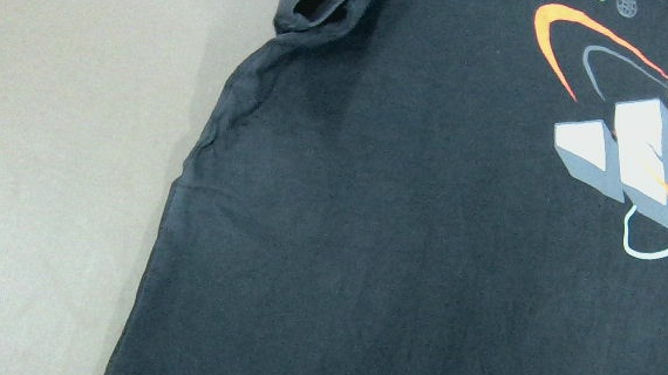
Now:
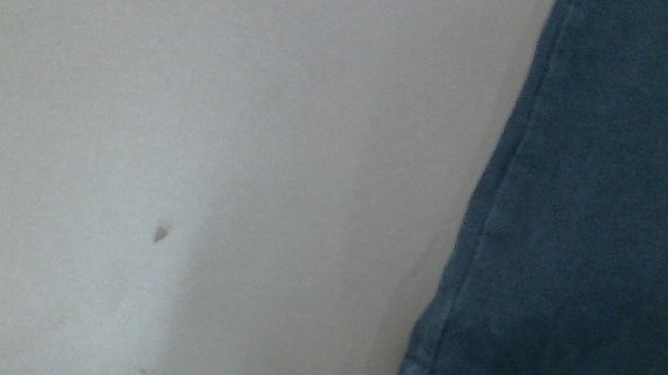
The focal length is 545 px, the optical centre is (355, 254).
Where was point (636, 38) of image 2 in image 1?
out of view
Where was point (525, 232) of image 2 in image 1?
out of view
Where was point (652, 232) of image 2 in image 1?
out of view
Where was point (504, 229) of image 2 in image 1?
out of view
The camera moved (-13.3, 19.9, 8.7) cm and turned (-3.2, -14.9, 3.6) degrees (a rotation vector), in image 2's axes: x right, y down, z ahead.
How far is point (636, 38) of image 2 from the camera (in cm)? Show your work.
Same point in image 1: out of view, so can't triangulate
Depth ≈ 18.3 cm
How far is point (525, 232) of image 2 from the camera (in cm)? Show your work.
Same point in image 1: out of view, so can't triangulate
Depth ≈ 17.3 cm
